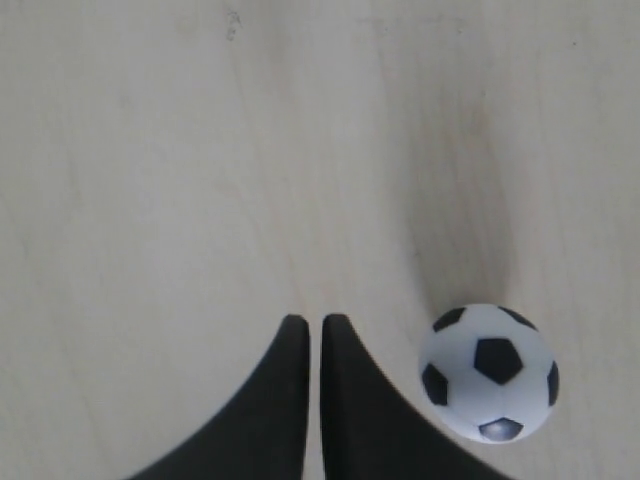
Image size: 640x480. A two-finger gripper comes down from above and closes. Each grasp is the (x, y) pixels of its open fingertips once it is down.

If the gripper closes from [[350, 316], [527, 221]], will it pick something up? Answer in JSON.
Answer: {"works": false, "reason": "slips"}

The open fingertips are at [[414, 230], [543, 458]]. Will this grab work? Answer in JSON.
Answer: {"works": true}

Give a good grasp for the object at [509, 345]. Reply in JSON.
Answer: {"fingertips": [[387, 386], [570, 308]]}

